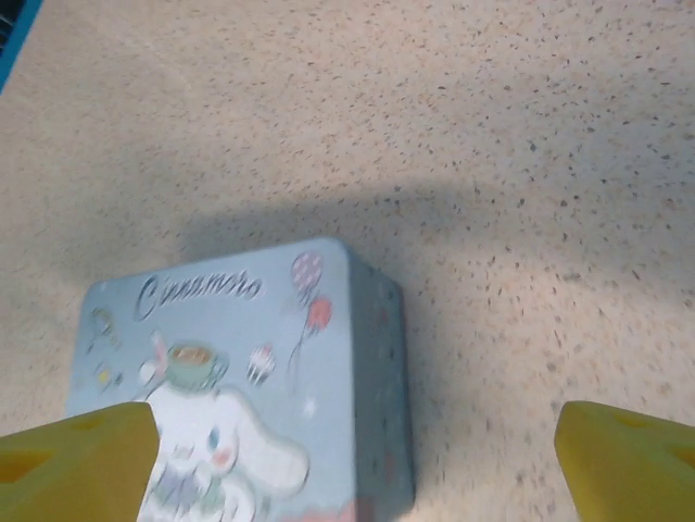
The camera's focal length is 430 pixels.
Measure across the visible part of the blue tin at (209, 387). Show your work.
Real size ≈ 18.1 cm
Edge pixels: (70, 396), (406, 376)
Apparent size = sqrt((406 - 70)^2 + (396 - 376)^2) = 337 px
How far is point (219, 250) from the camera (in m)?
0.31
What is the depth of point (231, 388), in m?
0.18
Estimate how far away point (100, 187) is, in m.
0.40
